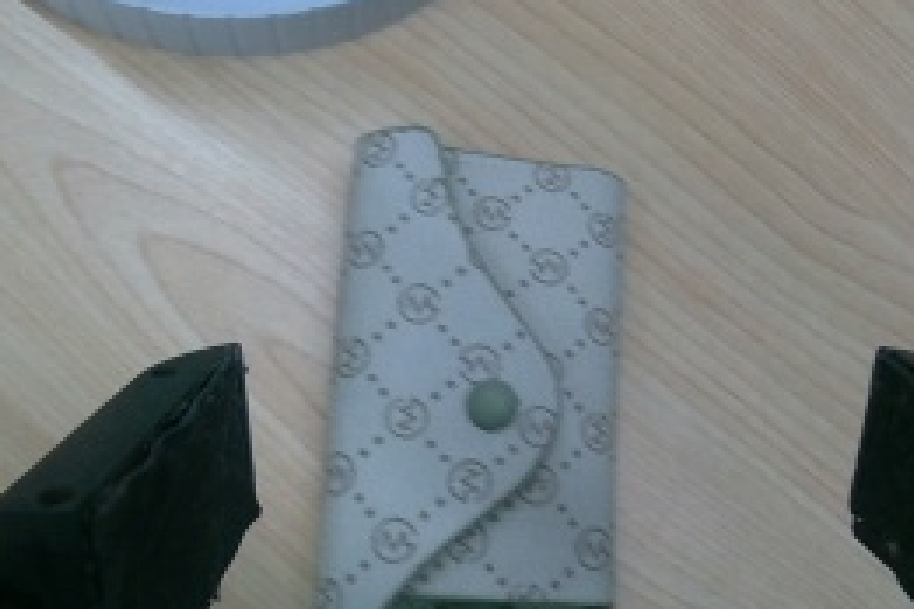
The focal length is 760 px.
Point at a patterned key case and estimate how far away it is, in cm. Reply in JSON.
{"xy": [467, 505], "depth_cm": 15.1}
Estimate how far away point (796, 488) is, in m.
0.19
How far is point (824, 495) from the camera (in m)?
0.19
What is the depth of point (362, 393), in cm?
15.7
